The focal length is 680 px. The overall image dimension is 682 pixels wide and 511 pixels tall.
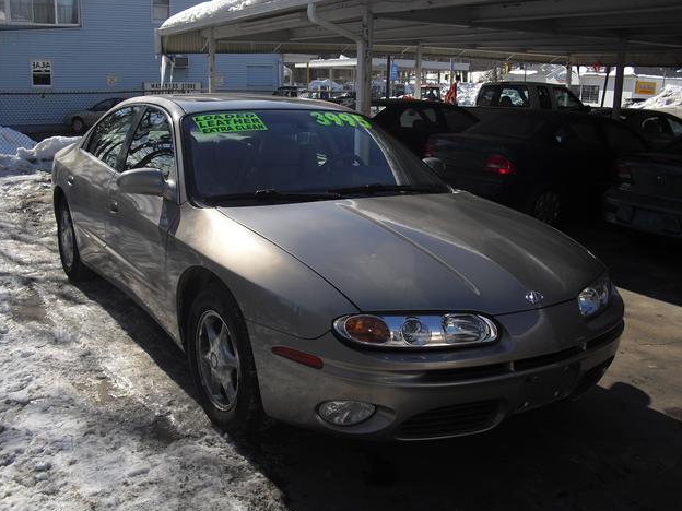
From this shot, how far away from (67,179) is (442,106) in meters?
7.80

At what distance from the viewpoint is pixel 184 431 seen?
3.27 meters

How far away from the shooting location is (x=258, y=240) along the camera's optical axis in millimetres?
3016

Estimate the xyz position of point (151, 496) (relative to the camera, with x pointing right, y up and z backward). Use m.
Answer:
(-0.76, -0.96, -2.74)

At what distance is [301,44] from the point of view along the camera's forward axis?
16.8 meters

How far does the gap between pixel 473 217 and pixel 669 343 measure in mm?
2042

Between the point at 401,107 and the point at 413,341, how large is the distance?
920cm

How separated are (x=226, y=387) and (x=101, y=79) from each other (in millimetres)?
25240

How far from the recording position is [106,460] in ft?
9.79

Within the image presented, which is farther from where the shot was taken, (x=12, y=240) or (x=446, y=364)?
(x=12, y=240)

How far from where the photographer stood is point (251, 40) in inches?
596

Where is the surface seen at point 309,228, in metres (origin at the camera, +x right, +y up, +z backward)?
(-0.14, 0.12, -3.14)

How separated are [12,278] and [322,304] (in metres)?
4.03

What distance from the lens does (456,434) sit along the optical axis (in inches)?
107

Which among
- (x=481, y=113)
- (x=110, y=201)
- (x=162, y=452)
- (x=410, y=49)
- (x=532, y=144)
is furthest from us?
(x=410, y=49)

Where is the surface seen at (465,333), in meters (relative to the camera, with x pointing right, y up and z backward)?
(0.48, -0.30, -2.65)

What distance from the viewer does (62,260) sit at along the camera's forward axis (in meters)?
5.75

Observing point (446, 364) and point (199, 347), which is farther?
point (199, 347)

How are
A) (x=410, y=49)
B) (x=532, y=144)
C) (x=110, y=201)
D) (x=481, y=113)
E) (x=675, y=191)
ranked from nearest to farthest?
(x=110, y=201) → (x=675, y=191) → (x=532, y=144) → (x=481, y=113) → (x=410, y=49)

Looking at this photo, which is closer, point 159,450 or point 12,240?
point 159,450

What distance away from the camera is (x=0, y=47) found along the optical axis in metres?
23.8

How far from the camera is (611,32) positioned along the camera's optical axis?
39.1 feet

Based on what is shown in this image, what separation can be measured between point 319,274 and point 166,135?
1.72 meters
